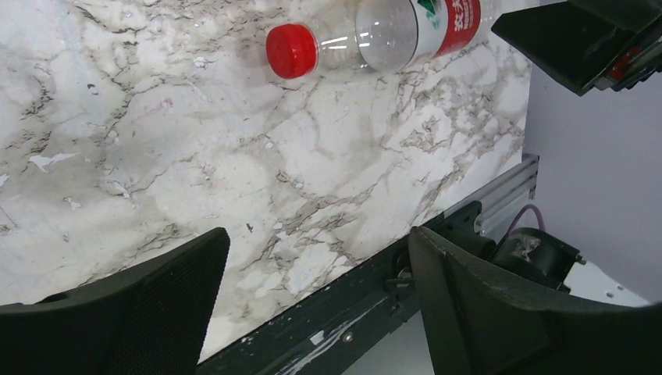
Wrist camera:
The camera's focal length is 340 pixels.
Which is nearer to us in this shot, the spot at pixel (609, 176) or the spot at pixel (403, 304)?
the spot at pixel (403, 304)
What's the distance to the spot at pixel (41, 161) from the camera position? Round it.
17 cm
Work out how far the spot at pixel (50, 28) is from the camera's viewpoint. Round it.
16 cm
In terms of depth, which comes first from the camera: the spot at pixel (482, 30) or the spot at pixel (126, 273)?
the spot at pixel (126, 273)
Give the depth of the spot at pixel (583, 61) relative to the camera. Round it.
24 cm
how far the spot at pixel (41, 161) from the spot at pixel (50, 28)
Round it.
7 cm
